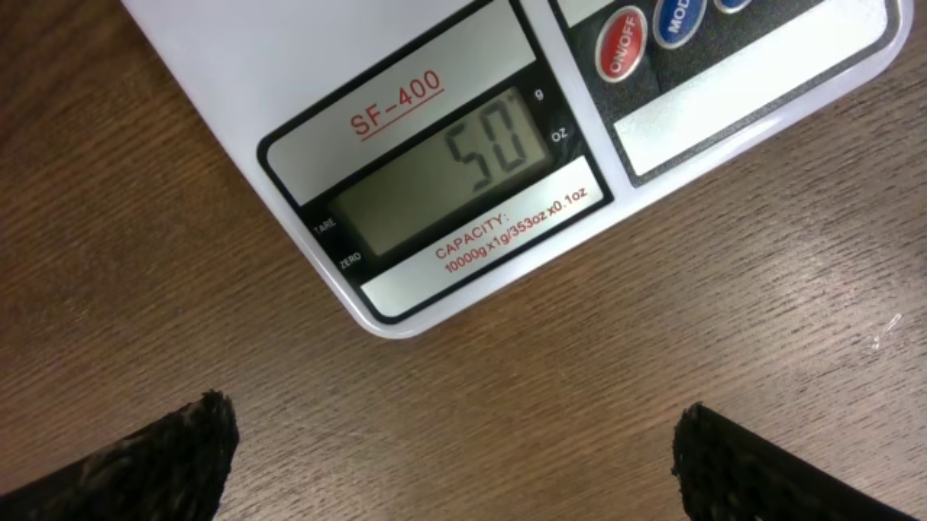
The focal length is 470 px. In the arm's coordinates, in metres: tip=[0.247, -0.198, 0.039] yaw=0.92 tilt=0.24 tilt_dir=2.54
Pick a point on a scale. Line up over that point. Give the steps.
Scale: at (291, 73)
Going straight down, the gripper lands at: (463, 338)
Offset right in the image ≈ -0.038 m
Offset up in the image ≈ 0.072 m
Image right, in the arm's axes = (cos(yaw), sin(yaw)) = (cos(0.92), sin(0.92)) = (0.606, 0.796)
Image up, in the arm's axes = (-sin(yaw), cos(yaw)) = (-0.796, 0.606)
Move = offset right × image right + offset up × image up = -0.038 × (0.606, 0.796) + 0.072 × (-0.796, 0.606) = (-0.080, 0.013) m
New position = tip + move = (0.247, -0.198) + (-0.080, 0.013) = (0.167, -0.185) m
Length of the move = √((-0.080)² + 0.013²) = 0.081 m
Lined up before moving (within 0.02 m)? 0.081 ≥ 0.02, so no
